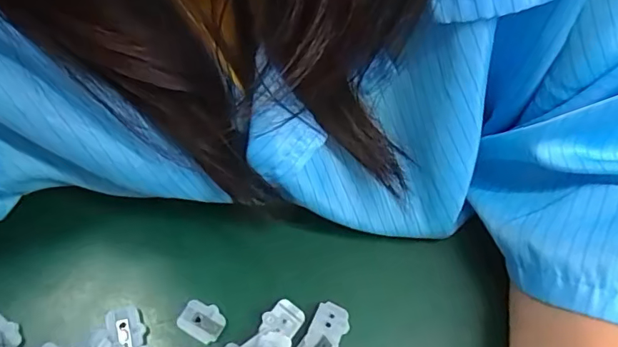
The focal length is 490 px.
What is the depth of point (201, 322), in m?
0.24
